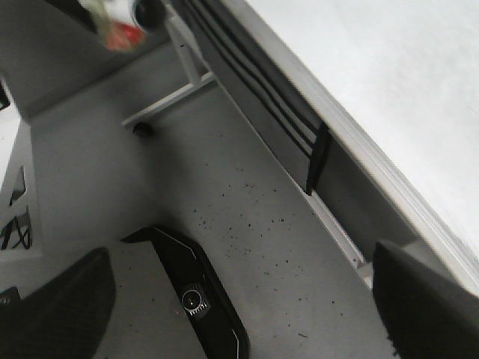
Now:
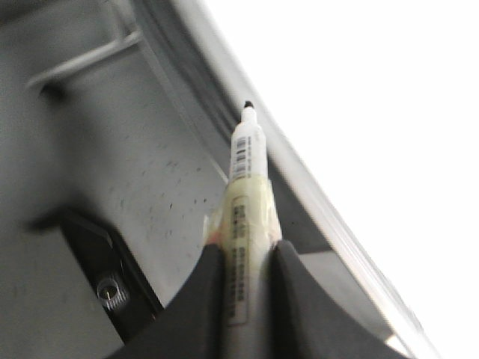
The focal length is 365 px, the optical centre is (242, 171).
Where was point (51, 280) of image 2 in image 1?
[143, 286]
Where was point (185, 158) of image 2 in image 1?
[261, 179]
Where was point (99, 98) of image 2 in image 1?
[183, 129]
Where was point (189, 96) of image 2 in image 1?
[259, 106]
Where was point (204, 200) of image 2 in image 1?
[281, 219]
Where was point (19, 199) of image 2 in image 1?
[118, 221]
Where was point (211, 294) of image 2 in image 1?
on the gripper
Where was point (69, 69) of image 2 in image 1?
[158, 106]
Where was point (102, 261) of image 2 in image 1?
[187, 274]
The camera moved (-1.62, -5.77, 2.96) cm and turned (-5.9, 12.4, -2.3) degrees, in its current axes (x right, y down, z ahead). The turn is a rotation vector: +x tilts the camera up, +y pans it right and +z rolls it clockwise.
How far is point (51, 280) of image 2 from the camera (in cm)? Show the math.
In image 1: (143, 286)
Lens distortion: small
With the camera's turn undone = (143, 286) rotated by (5.9, -12.4, 2.3) degrees = (51, 248)
Shift in y = 248 - 280 = -32 px
Pixels from centre = 248 - 171 = 77 px
Depth = (focal length · move down - pixels from centre · move ahead) / shift = (365 · (-5.77) - 77 · 2.96) / (-32) = (-2106.05 - 227.92) / (-32) = -2333.97 / (-32) = 72.9 cm
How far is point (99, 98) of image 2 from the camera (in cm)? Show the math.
In image 1: (183, 129)
Lens distortion: small
With the camera's turn undone = (183, 129) rotated by (5.9, -12.4, 2.3) degrees = (98, 82)
Shift in y = 82 - 98 = -16 px
Pixels from centre = 82 - 171 = -89 px
Depth = (focal length · move down - pixels from centre · move ahead) / shift = (365 · (-5.77) - (-89) · 2.96) / (-16) = (-2106.05 - (-263.44)) / (-16) = -1842.61 / (-16) = 115.2 cm
